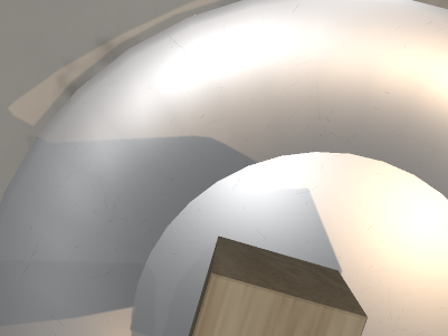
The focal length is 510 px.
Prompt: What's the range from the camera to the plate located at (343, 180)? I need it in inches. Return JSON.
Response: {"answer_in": 7.2}

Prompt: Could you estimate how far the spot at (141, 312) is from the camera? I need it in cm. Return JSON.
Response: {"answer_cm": 19.1}

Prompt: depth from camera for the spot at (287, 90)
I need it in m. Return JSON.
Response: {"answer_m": 0.175}

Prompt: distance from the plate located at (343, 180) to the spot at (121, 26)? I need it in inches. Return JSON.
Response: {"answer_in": 3.8}

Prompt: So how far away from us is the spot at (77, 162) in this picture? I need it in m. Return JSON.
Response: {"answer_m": 0.178}

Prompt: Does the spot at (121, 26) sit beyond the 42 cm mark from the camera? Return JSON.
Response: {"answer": false}

